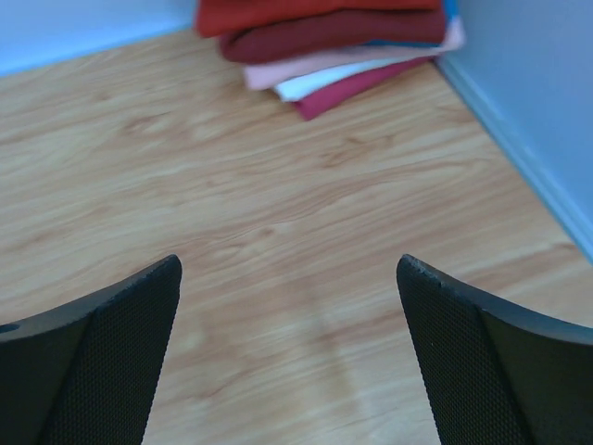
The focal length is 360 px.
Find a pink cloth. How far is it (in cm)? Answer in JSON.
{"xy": [262, 76], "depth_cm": 38.6}
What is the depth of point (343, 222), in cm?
34.5
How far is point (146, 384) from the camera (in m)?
0.115
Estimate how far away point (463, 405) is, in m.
0.096
